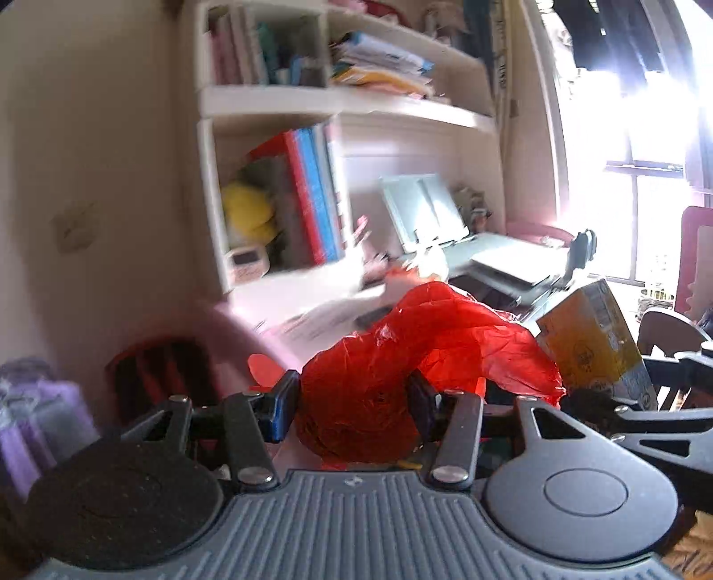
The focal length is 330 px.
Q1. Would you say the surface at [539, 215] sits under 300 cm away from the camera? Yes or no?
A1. yes

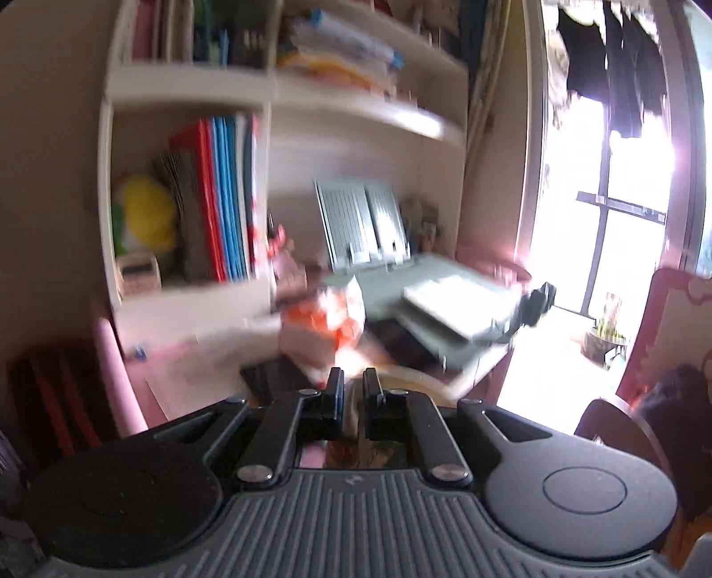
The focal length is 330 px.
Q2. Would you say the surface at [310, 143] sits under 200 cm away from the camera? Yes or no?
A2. yes

